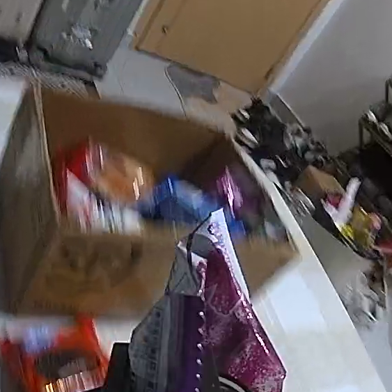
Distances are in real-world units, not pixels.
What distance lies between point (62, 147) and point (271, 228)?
221mm

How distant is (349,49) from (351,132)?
61.0cm

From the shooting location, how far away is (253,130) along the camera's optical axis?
2.40 metres

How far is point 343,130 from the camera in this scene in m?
2.60

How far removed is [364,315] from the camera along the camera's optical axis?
58.43 inches

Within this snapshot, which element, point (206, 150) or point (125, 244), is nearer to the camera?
point (125, 244)

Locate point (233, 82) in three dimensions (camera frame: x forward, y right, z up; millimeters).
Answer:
(2975, 272, 812)

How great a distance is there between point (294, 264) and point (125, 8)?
1585 mm

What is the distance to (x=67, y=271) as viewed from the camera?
296 millimetres

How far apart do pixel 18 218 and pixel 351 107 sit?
102.22 inches

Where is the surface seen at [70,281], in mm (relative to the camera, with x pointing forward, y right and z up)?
(305, -93, -62)

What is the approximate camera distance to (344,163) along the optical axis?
7.250 feet

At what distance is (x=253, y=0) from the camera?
2547 millimetres

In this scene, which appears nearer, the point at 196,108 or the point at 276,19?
the point at 196,108

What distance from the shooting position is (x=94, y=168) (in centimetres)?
38.8

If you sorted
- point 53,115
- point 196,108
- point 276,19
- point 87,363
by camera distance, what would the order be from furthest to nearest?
point 276,19
point 196,108
point 53,115
point 87,363

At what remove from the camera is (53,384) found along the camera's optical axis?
0.26m
